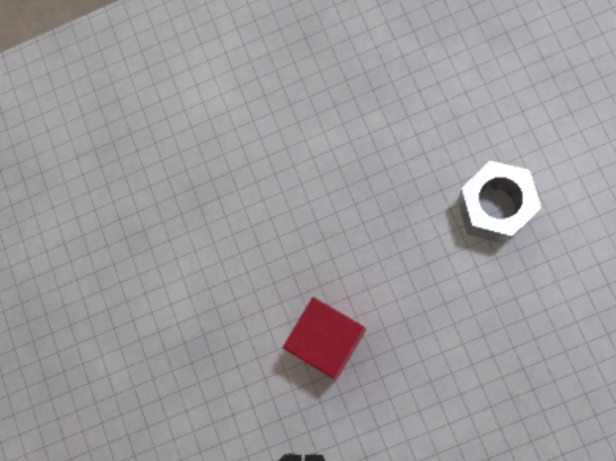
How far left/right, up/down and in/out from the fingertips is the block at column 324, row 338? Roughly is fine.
Estimate: 0 centimetres right, 2 centimetres up and 7 centimetres forward.

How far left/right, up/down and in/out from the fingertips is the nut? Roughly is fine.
Estimate: 9 centimetres right, 9 centimetres up and 10 centimetres forward.

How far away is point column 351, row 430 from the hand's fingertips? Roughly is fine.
Looks like 9 centimetres.

